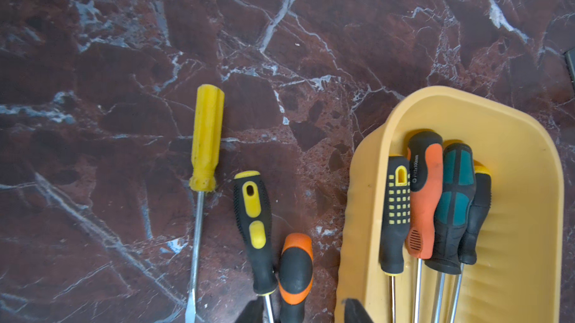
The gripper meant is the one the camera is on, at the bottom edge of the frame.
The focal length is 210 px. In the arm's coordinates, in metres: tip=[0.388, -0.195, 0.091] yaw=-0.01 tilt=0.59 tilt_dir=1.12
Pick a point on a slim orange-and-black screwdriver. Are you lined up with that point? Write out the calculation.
Slim orange-and-black screwdriver: pixel (295, 280)
Spot straight below the gripper: (279, 269)
Error right in the image: about 0.010 m
Error up in the image: about -0.006 m
Image right, in the arm's axes = (cos(yaw), sin(yaw)) = (cos(-0.01), sin(-0.01)) = (1.000, -0.010)
Image up, in the arm's axes = (-sin(yaw), cos(yaw)) = (0.010, 1.000)
Move = error right * image right + error up * image up = 0.010 * (1.000, -0.010) + (-0.006) * (0.010, 1.000) = (0.010, -0.006) m
New position = tip + move = (0.388, -0.195) + (0.010, -0.006) = (0.398, -0.201) m
Length of the move = sqrt(0.010^2 + (-0.006)^2) = 0.012 m
Lined up (within 0.02 m)? 0.012 < 0.02, so yes
